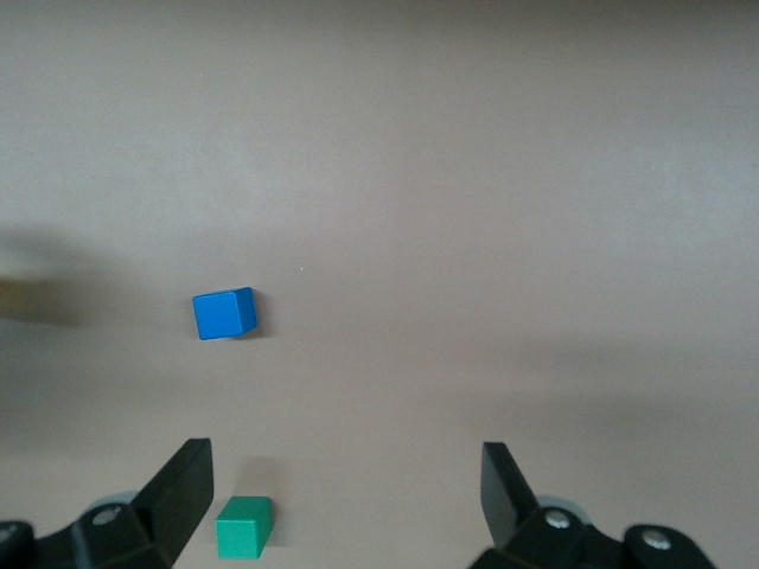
distance from the green block at (243, 522) to the blue block at (225, 313) is roughly 24 cm
A gripper closing on the blue block at (225, 313) needs an opening of about 6 cm.
